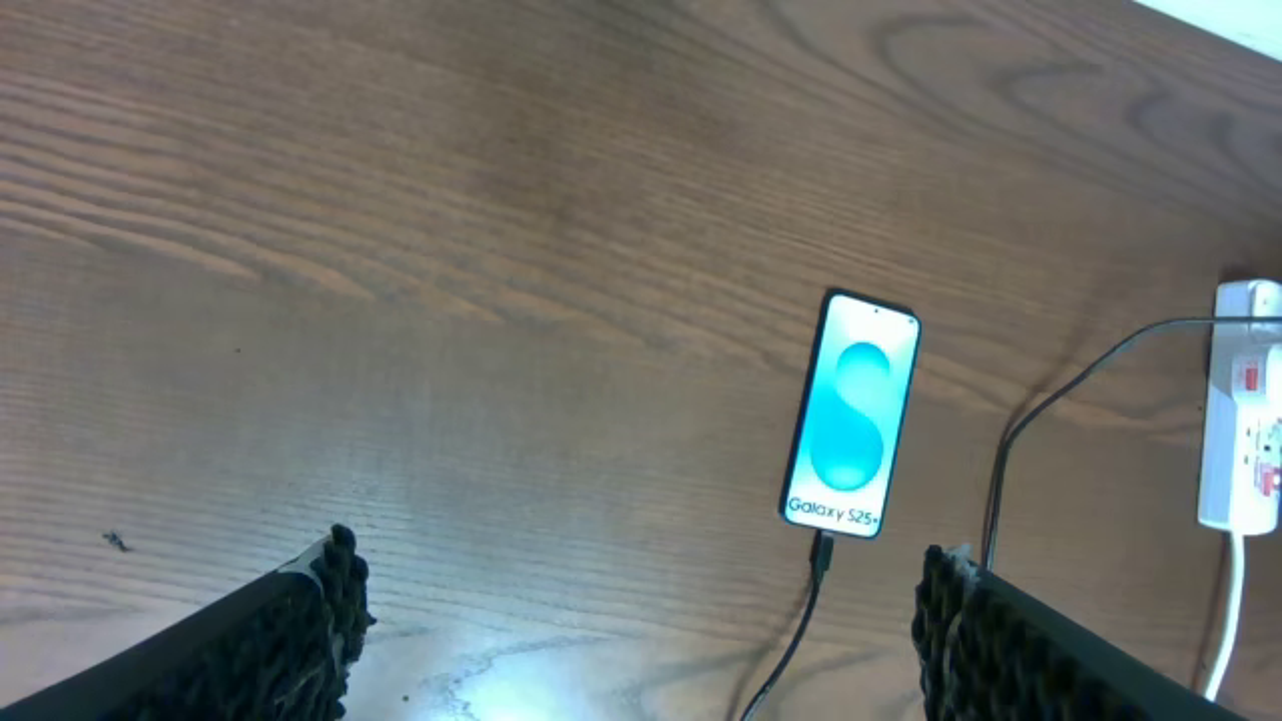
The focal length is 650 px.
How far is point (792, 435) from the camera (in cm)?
43.6
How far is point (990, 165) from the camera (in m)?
0.485
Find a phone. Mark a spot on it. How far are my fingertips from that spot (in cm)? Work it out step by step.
Where the fingertips would meet: pixel (640, 592), depth: about 9.5 cm
Phone: pixel (834, 493), depth: about 43.8 cm
Forward = object depth - fingertip depth = 43.8 - 9.5 = 34.3 cm
Right of the fingertips: about 12.7 cm
Down from the fingertips: about 5.5 cm
Total distance = sqrt(forward^2 + right^2 + down^2) = sqrt(34.3^2 + 12.7^2 + 5.5^2) = 37.0 cm
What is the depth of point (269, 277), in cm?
35.4
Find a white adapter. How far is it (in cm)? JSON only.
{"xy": [1238, 491], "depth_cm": 51.2}
